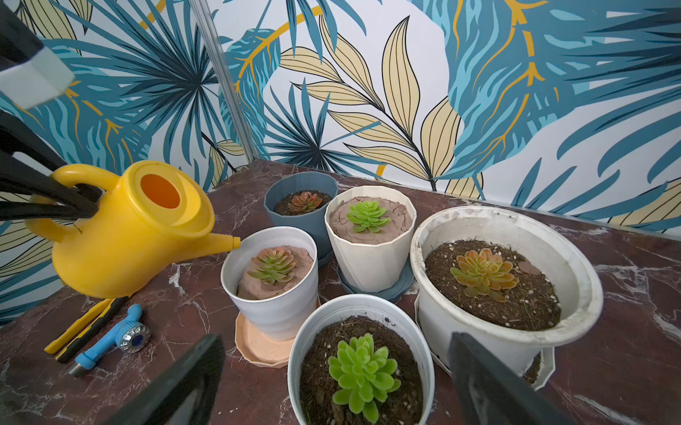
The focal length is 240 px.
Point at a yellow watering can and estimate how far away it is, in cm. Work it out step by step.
Pixel: (128, 236)
Edges: (104, 169), (153, 277)
Size in pixels = √((153 − 104)² + (277 − 169)²) = 119 px
Actual size ≈ 11.5 cm
Distance from the camera = focal length × actual size ÷ size in pixels = 240 × 11.5 ÷ 119 = 23.2 cm
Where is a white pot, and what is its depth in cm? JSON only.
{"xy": [272, 312], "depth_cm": 29.5}
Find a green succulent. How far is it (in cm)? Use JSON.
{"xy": [363, 371], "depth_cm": 20.9}
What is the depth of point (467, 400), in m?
0.085
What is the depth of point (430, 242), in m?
0.316
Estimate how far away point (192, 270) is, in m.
0.502
